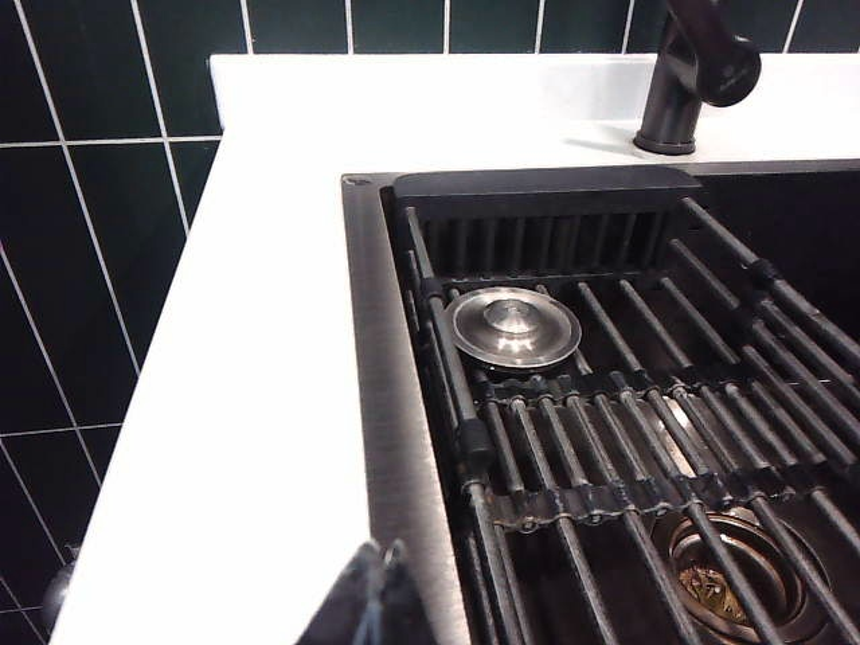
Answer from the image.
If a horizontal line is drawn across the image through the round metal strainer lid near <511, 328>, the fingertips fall below it.
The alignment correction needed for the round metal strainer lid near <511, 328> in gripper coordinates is 49 mm right and 101 mm down.
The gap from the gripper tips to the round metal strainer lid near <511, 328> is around 278 mm.
